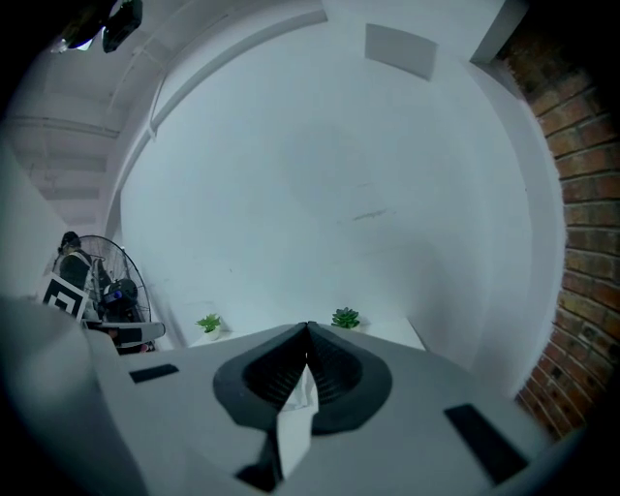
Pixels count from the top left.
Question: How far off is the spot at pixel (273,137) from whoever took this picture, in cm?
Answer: 36.1

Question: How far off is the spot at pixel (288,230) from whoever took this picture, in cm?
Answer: 39.1

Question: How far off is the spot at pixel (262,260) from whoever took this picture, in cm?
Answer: 42.3

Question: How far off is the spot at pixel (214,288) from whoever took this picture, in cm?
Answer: 49.0

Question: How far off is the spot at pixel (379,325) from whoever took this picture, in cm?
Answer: 35.9

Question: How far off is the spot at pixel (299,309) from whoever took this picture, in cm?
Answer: 41.6

